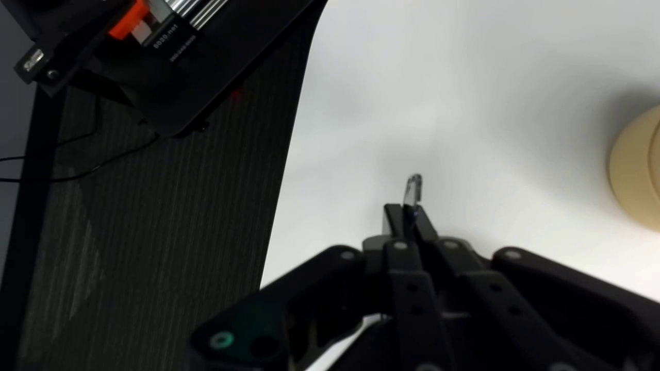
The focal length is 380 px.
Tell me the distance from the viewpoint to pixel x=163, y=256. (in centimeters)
114.6 centimeters
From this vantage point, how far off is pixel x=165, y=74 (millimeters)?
335 millimeters
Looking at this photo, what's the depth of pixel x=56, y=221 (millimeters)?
1222 millimeters
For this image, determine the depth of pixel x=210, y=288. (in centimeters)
111.4 centimeters
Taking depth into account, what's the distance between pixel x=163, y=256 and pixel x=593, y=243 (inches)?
44.6 inches
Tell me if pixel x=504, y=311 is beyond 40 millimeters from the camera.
yes
